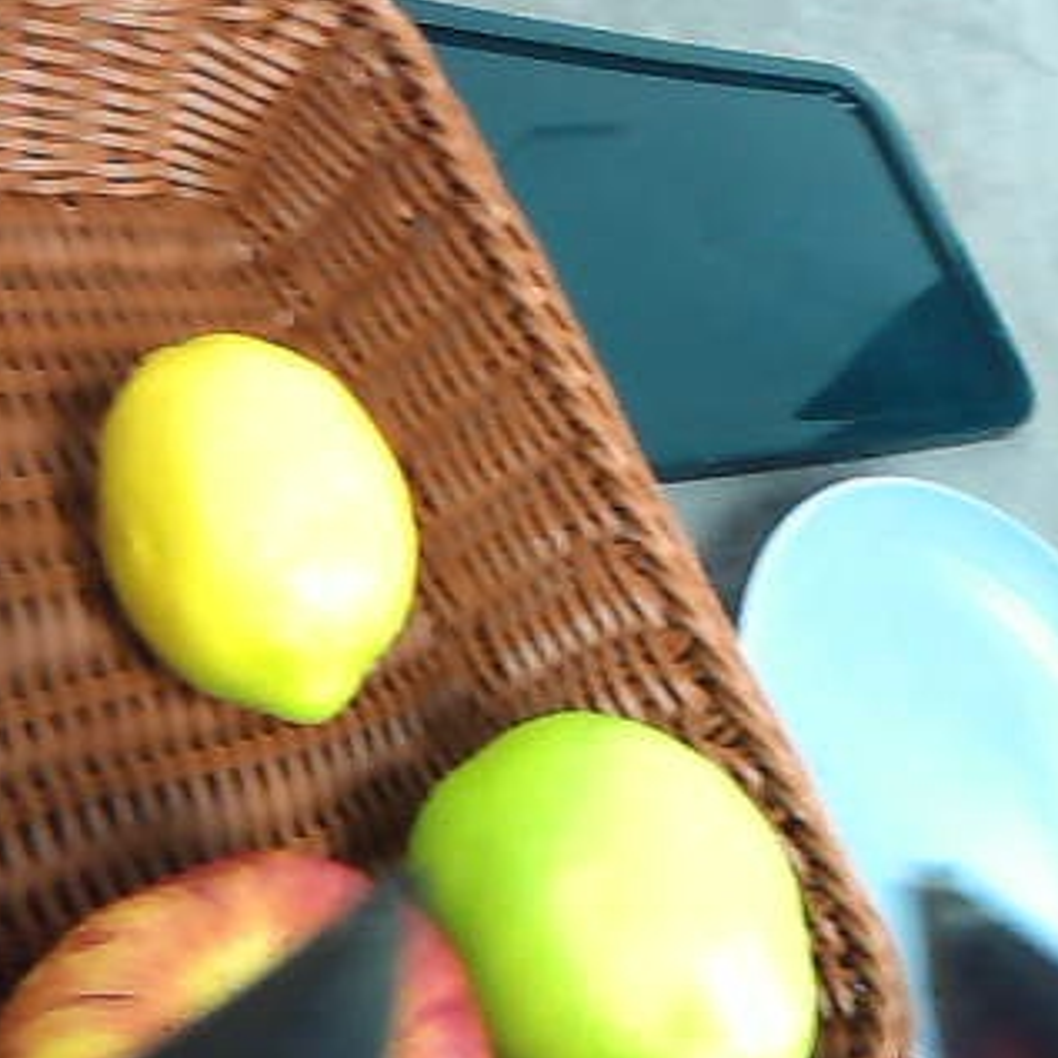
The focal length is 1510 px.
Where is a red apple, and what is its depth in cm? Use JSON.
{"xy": [148, 962], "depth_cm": 21.3}
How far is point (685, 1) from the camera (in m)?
0.564
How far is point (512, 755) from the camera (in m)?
0.285
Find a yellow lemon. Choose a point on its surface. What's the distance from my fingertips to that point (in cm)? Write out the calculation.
Where the fingertips would meet: pixel (664, 919), depth ~ 13.3 cm
Yellow lemon: pixel (258, 535), depth ~ 27.4 cm
Ahead = object depth - fingertip depth = 27.4 - 13.3 = 14.1 cm
Right of the fingertips ~ -7.3 cm
Down from the fingertips ~ -4.1 cm
Straight-line distance = sqrt(ahead**2 + right**2 + down**2) = sqrt(14.1**2 + (-7.3)**2 + (-4.1)**2) = 16.4 cm
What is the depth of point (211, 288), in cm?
36.0
